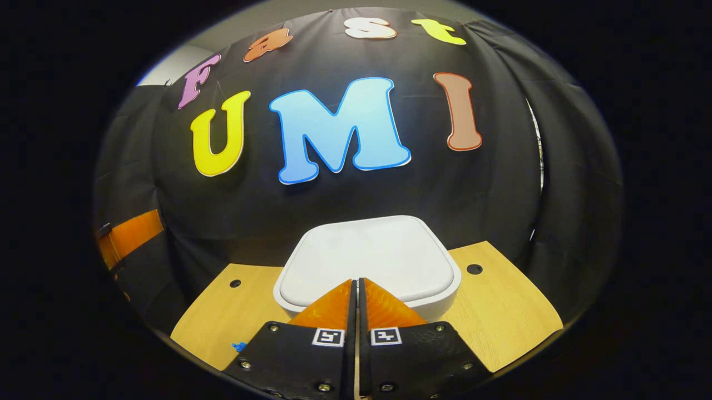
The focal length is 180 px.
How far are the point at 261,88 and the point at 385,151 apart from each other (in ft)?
1.496

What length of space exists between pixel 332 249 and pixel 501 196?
611 millimetres

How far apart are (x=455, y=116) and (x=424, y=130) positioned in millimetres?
120

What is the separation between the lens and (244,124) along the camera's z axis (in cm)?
40.9

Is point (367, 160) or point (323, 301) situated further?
point (367, 160)

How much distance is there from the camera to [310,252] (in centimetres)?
22.6

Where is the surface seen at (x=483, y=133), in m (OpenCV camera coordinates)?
(0.395, -0.256, 0.405)

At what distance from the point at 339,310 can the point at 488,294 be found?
1.520 ft

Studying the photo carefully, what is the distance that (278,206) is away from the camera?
494 mm

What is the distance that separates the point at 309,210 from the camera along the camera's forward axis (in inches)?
19.28

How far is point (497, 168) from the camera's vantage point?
44.6 centimetres

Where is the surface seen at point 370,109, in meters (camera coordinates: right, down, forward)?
(0.035, -0.270, 0.383)

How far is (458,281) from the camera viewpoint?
13.8 centimetres

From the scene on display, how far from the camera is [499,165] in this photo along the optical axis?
442mm

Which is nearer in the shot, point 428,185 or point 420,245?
point 420,245

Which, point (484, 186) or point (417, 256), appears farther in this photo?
point (484, 186)

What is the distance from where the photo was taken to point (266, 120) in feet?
1.335

